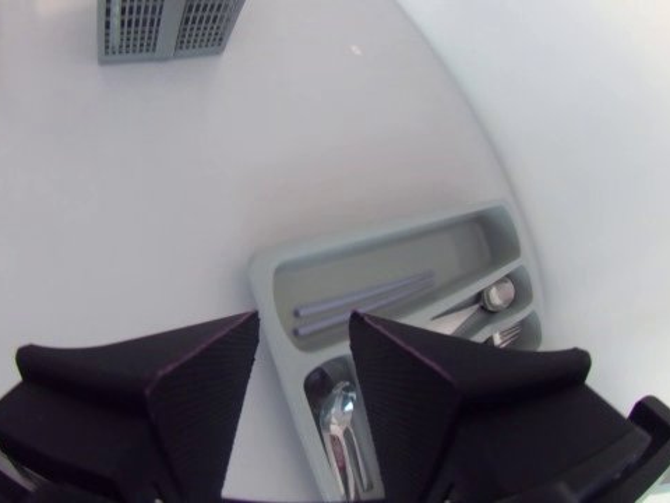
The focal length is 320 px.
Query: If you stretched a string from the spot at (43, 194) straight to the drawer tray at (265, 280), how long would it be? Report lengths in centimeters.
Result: Around 19.5 centimeters
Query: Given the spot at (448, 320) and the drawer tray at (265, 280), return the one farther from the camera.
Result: The spot at (448, 320)
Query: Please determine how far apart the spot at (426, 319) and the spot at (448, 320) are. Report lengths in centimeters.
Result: Around 9.0 centimeters
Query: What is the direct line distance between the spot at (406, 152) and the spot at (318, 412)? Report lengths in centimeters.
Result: Around 32.1 centimeters
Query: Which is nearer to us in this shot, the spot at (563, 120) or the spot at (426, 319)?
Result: The spot at (426, 319)
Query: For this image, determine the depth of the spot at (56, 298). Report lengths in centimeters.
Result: Around 16.0 centimeters
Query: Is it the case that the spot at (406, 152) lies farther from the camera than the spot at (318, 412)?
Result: Yes
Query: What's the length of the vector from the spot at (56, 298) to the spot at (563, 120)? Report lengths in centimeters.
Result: Around 72.0 centimeters
